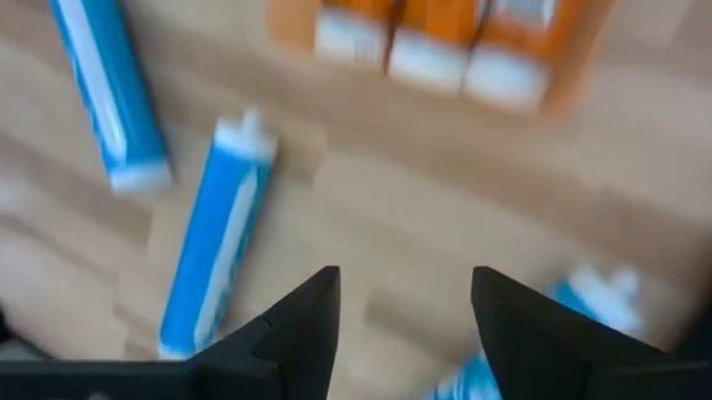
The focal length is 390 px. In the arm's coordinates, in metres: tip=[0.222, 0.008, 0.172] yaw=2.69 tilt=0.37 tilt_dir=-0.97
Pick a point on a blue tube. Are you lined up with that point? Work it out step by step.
Blue tube: at (87, 12)
Spot straight below the gripper: (467, 193)
Gap right in the picture ≈ -0.297 m
Gap up in the picture ≈ 0.140 m
Picture right, in the arm's axes = (cos(yaw), sin(yaw)) = (cos(2.69), sin(2.69)) = (-0.900, 0.436)
Picture up, in the arm's axes = (-sin(yaw), cos(yaw)) = (-0.436, -0.900)
Move = gap right × picture right + gap up × picture up = -0.297 × (-0.900, 0.436) + 0.140 × (-0.436, -0.900) = (0.206, -0.255) m
New position = tip + move = (0.222, 0.008) + (0.206, -0.255) = (0.428, -0.247) m
Length of the move = √(0.206² + (-0.255)²) = 0.328 m
Lined up (within 0.02 m)? 0.328 ≥ 0.02, so no
